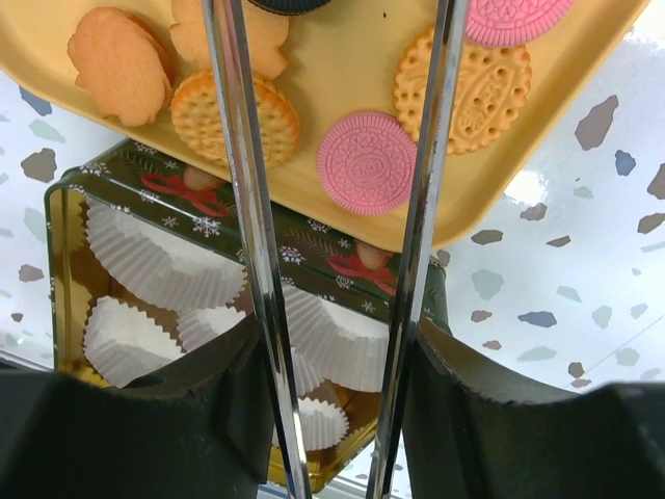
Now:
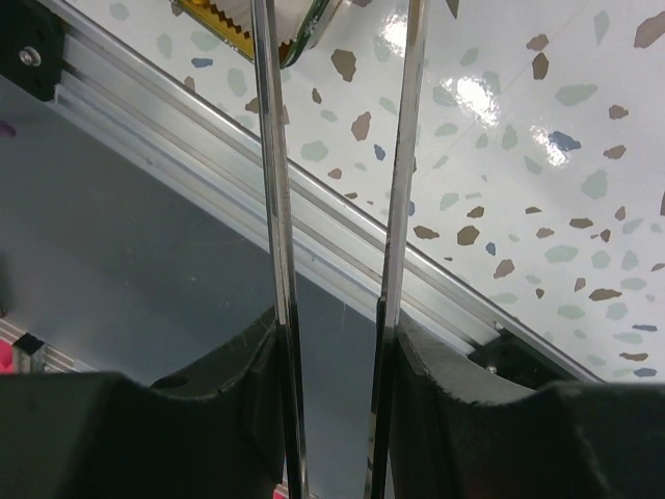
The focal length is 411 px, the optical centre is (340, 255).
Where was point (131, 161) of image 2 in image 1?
hidden
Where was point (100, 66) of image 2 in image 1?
hidden
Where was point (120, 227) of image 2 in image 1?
out of view
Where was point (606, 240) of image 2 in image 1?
out of view
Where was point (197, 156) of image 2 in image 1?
hidden
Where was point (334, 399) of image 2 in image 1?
out of view
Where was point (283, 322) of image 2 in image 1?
on the gripper
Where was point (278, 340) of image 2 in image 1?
on the gripper
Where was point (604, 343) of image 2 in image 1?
out of view
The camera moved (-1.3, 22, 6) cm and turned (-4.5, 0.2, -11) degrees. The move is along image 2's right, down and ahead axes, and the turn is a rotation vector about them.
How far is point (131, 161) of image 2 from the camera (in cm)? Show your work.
Same point in image 1: hidden, so can't triangulate
Depth ≈ 34.1 cm
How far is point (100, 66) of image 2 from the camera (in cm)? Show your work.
Same point in image 1: hidden, so can't triangulate
Depth ≈ 29.6 cm
